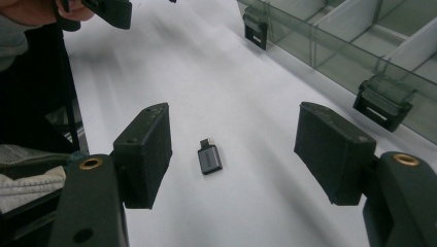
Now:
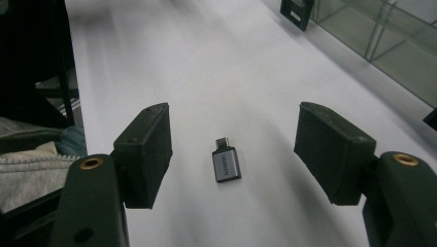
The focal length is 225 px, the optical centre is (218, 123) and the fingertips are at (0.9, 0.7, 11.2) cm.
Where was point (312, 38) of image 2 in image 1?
[272, 55]
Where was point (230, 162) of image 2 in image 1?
[212, 156]
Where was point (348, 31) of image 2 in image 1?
[296, 47]
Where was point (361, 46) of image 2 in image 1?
[307, 58]
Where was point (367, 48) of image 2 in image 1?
[310, 59]
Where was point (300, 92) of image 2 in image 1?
[264, 97]
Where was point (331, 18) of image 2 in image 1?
[284, 38]
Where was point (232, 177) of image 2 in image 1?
[214, 168]
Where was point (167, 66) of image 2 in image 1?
[159, 88]
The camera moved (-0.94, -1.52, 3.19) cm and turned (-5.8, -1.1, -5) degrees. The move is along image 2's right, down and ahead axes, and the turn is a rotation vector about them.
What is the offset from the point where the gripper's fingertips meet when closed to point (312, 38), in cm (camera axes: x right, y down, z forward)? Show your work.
In image 1: (272, 55)
Lens distortion: small
With the camera's turn undone = (272, 55) rotated by (5.8, 1.1, 5) degrees = (286, 34)
Shift in x = 286 - 312 = -26 px
Pixels from centre = 286 - 218 = 68 px
Depth = (focal length * move right - pixels from centre * move ahead) / shift = (225 * (-0.94) - 68 * 3.19) / (-26) = (-211.5 - 216.92) / (-26) = -428.42 / (-26) = 16.5 cm
Right of the camera = (x - centre x) * depth / focal length = (312 - 218) * 16.5 / 225 = 6.9 cm
Down from the camera = (y - centre y) * depth / focal length = (38 - 123) * 16.5 / 225 = -6.2 cm
From the fingertips = (right, down, depth) - fingertips = (6.9, -6.2, 16.5) - (0.9, 0.7, 11.2) = (6.0, -6.9, 5.3) cm
If I closed now, would that point be between the fingertips? no
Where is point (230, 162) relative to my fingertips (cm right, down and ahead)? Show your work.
In image 1: (212, 156)
Lens distortion: small
With the camera's turn undone = (212, 156) rotated by (5.8, 1.1, 5) degrees = (215, 133)
Shift in y = 133 - 162 = -29 px
Pixels from centre = 133 - 123 = 10 px
Depth = (focal length * move down - pixels from centre * move ahead) / shift = (225 * (-1.52) - 10 * 3.19) / (-29) = (-342 - 31.9) / (-29) = -373.9 / (-29) = 12.9 cm
Right of the camera = (x - centre x) * depth / focal length = (230 - 218) * 12.9 / 225 = 0.7 cm
Down from the camera = (y - centre y) * depth / focal length = (162 - 123) * 12.9 / 225 = 2.2 cm
From the fingertips = (right, down, depth) - fingertips = (0.7, 2.2, 12.9) - (0.9, 0.7, 11.2) = (-0.2, 1.5, 1.7) cm
If I closed now, would that point be between the fingertips? no
